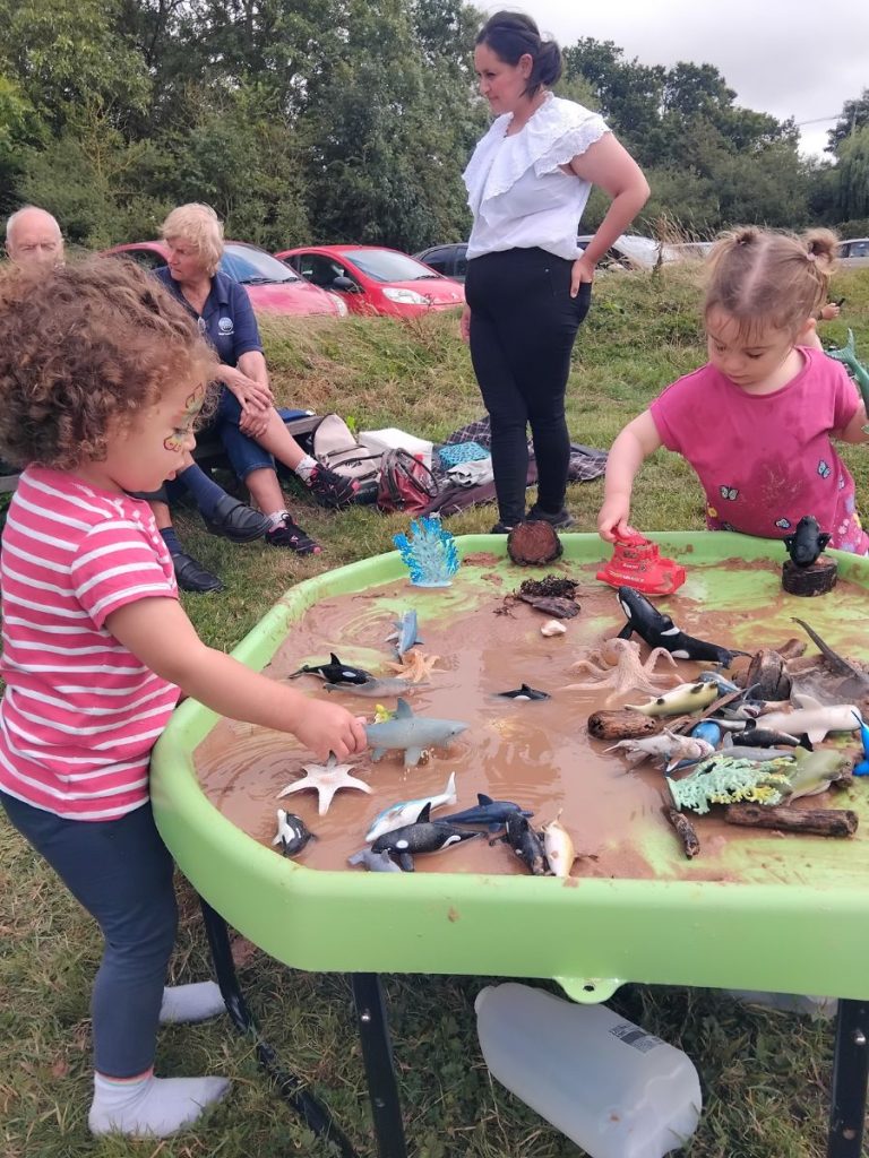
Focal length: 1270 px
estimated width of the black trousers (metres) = 0.31
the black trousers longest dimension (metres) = 0.87
